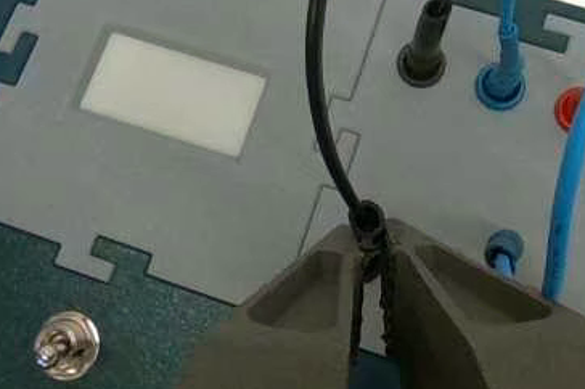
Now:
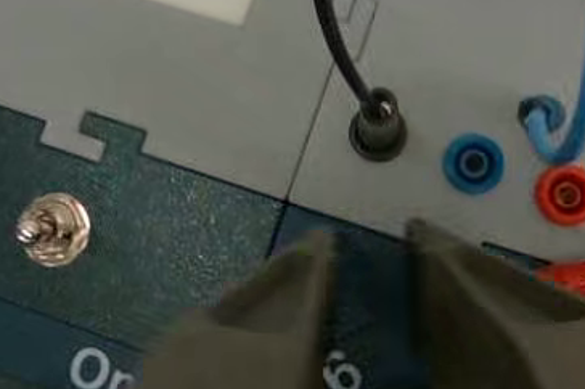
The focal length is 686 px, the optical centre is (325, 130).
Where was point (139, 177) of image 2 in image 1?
[144, 297]
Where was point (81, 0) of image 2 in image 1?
[93, 133]
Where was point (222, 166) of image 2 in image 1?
[219, 286]
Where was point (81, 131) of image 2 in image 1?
[92, 253]
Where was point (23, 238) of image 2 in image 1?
[37, 354]
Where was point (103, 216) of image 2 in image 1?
[112, 333]
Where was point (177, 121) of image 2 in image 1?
[179, 245]
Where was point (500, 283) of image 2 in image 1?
on the gripper
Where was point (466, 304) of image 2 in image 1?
on the gripper
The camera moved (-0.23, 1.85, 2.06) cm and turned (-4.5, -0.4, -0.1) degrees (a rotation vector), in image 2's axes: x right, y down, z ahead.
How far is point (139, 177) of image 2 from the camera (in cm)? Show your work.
Same point in image 1: (144, 297)
Lens distortion: small
With the camera's turn undone = (144, 297) rotated by (4.5, 0.4, 0.1) degrees = (152, 240)
Parallax in y = 240 − 177 = 63 px
Pixels from centre = 240 − 130 = 110 px
Depth = (focal length × move down − pixels from centre × move ahead) / parallax = (686 × 1.85 − 110 × 2.06) / 63 = (1269.1 − 226.6) / 63 = 1042.5 / 63 = 16.5 cm
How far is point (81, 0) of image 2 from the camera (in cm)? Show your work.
Same point in image 1: (93, 133)
Lens distortion: small
With the camera's turn undone = (93, 133) rotated by (4.5, 0.4, 0.1) degrees = (98, 79)
Parallax in y = 79 − 0 = 79 px
Pixels from centre = 79 − 130 = -51 px
Depth = (focal length × move down − pixels from centre × move ahead) / parallax = (686 × 1.85 − (-51) × 2.06) / 79 = (1269.1 − (-105.06)) / 79 = 1374.16 / 79 = 17.4 cm
